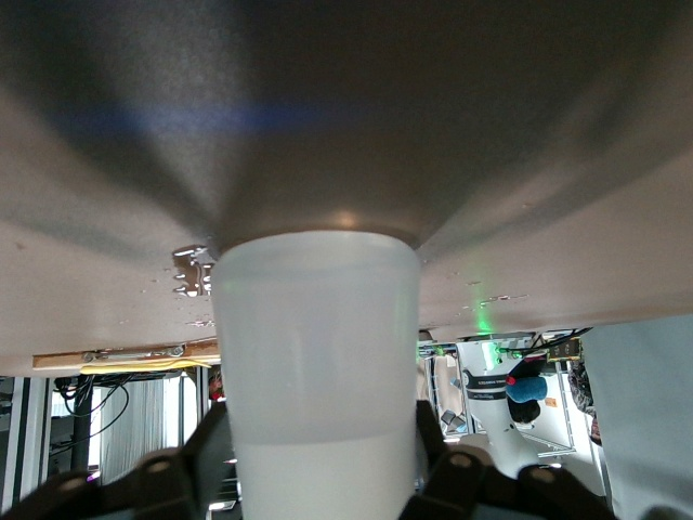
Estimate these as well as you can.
Input: What's the z-distance of pixel (x=582, y=117) from the camera? Tell me briefly.
Output: About 7.1 centimeters.
Input: What's the z-distance of pixel (x=533, y=493) from the camera? Tell me briefly.
Output: About 9.7 centimeters.
Input: What's the z-distance of pixel (x=287, y=307) from the camera? Tell me briefly.
Output: About 11.2 centimeters.
